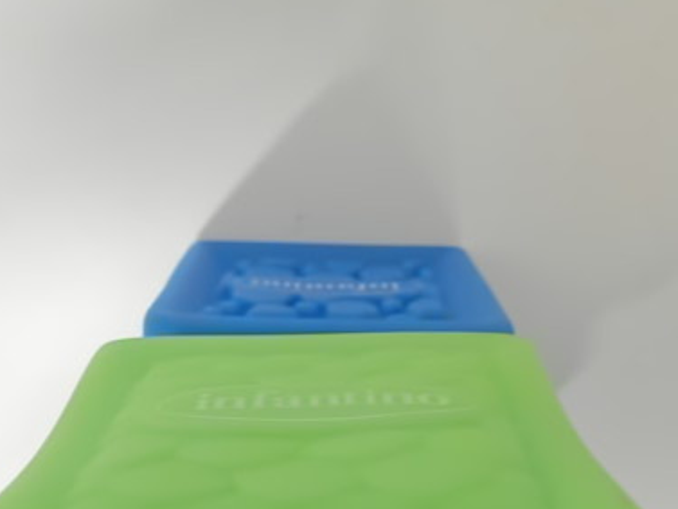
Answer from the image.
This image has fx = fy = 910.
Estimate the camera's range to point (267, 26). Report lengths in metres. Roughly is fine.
Roughly 0.17 metres from the viewpoint.
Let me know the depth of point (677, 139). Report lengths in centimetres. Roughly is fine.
About 18 centimetres from the camera.
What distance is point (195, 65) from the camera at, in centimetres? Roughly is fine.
I'd say 17 centimetres.
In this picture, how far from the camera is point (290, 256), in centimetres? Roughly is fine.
Roughly 17 centimetres from the viewpoint.
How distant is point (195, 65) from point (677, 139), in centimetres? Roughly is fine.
I get 9 centimetres.
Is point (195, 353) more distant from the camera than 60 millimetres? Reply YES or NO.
YES.
